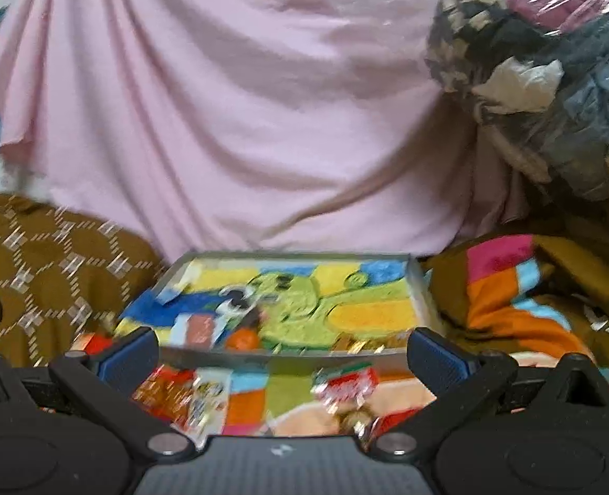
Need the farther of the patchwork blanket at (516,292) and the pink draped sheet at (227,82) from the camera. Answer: Farther: the pink draped sheet
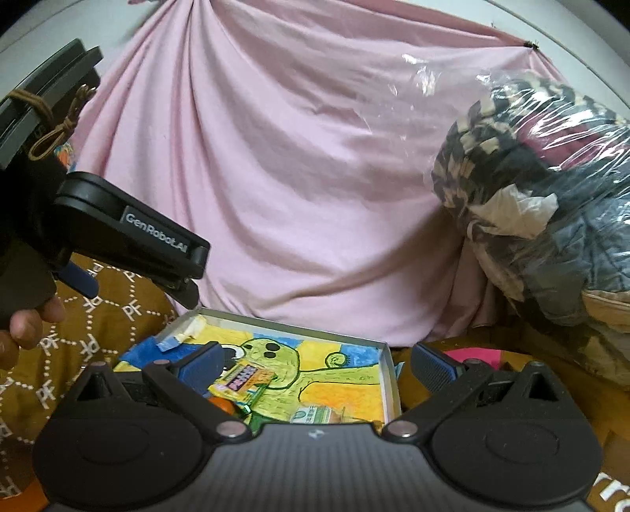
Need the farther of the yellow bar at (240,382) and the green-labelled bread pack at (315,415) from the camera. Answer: Farther: the yellow bar
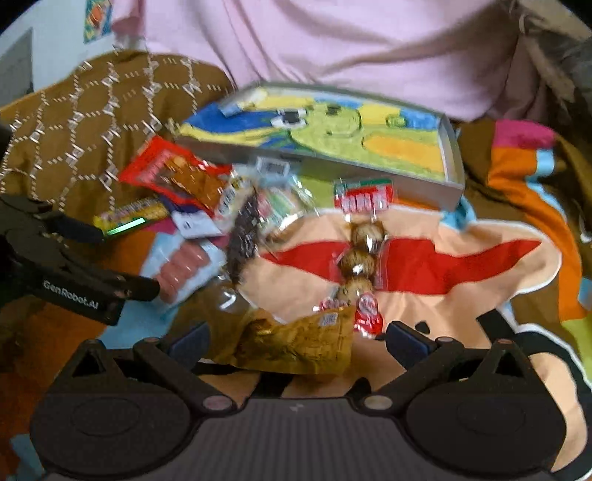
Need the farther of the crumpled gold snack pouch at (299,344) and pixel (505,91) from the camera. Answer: Farther: pixel (505,91)
